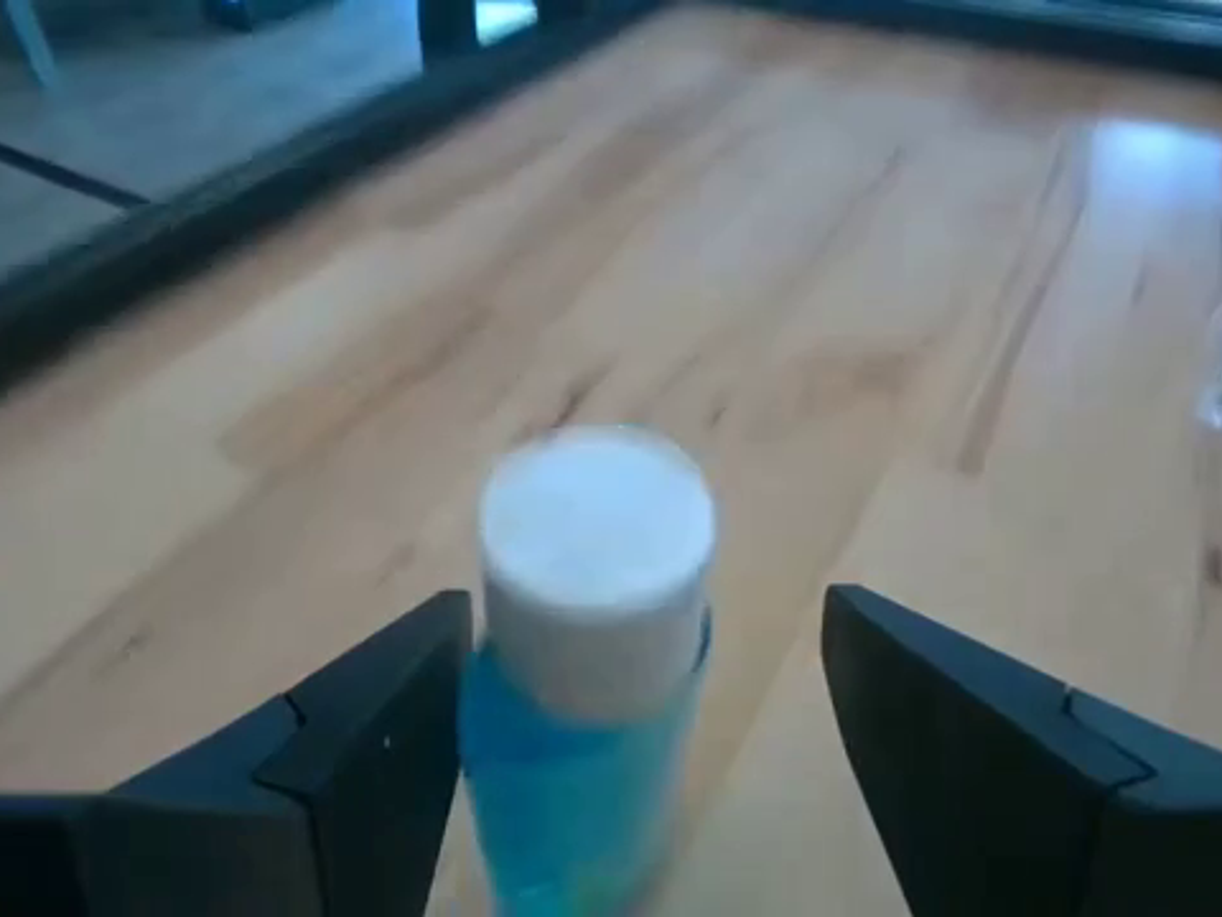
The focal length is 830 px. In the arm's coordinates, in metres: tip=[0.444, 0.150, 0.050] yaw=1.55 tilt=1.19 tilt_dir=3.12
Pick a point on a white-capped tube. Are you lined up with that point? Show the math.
White-capped tube: pixel (591, 648)
Where the gripper would land if lowered vertically: (644, 808)
Error right in the picture ≈ -0.009 m
Error up in the picture ≈ -0.024 m (measured parallel to the ground, though from here the point appears above the landing spot)
Picture right, in the arm's axes = (cos(yaw), sin(yaw)) = (cos(1.55), sin(1.55)) = (0.021, 1.000)
Picture up, in the arm's axes = (-sin(yaw), cos(yaw)) = (-1.000, 0.021)
Move = error right × picture right + error up × picture up = -0.009 × (0.021, 1.000) + (-0.024) × (-1.000, 0.021) = (0.024, -0.010) m
Target = tip + move = (0.444, 0.150) + (0.024, -0.010) = (0.468, 0.140) m
Length of the move = √(0.024² + (-0.010)²) = 0.026 m
Lined up (within 0.02 m)? 0.026 ≥ 0.02, so no
